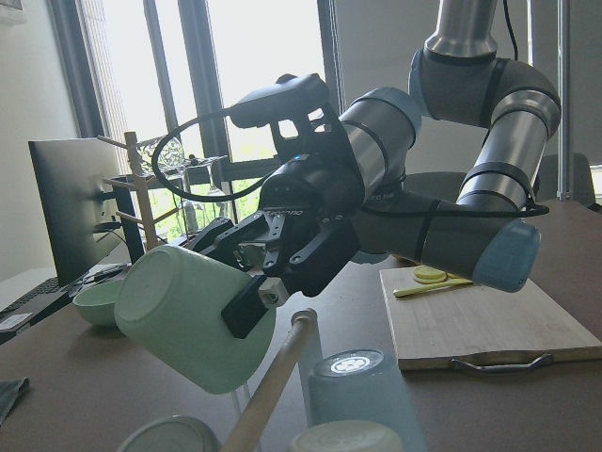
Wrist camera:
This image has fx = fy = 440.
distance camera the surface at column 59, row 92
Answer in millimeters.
I'd estimate 2730 millimeters.

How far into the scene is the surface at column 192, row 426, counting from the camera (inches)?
Maybe 9.0 inches.

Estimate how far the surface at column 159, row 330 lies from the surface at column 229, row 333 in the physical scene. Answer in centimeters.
About 4.2 centimeters apart.

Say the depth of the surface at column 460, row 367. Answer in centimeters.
It's roughly 52.2 centimeters from the lens.

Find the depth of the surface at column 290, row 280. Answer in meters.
0.264 meters from the camera.

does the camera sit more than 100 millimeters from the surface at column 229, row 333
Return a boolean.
true

